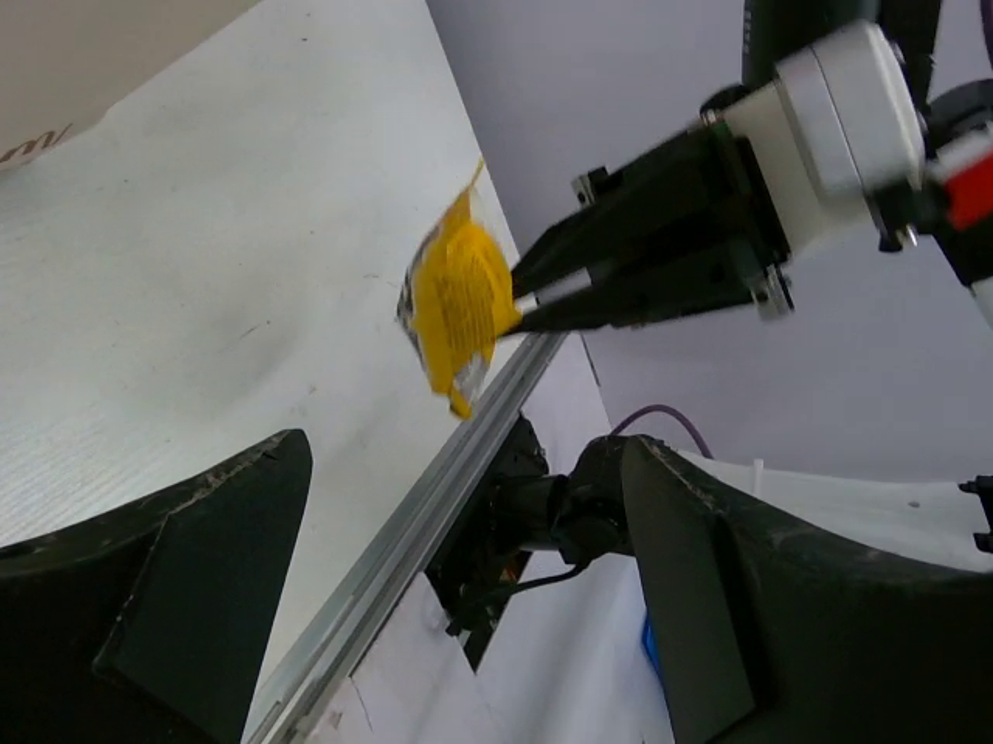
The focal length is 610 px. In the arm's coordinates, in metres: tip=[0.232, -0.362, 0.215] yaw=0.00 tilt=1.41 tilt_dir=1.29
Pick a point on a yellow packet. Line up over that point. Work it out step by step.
Yellow packet: pixel (456, 306)
Going straight down, the gripper lands at: (53, 506)
Gap right in the picture ≈ 0.036 m
Gap up in the picture ≈ 0.062 m
Picture right, in the arm's axes = (cos(yaw), sin(yaw)) = (cos(0.00), sin(0.00)) = (1.000, 0.000)
Picture up, in the arm's axes = (-sin(yaw), cos(yaw)) = (0.000, 1.000)
Move = gap right * picture right + gap up * picture up = 0.036 * (1.000, 0.000) + 0.062 * (0.000, 1.000) = (0.036, 0.062) m
Goal = tip + move = (0.232, -0.362) + (0.036, 0.062) = (0.268, -0.300) m
Distance to move = sqrt(0.036^2 + 0.062^2) = 0.072 m
Lined up already (within 0.02 m)? 0.072 >= 0.02, so no
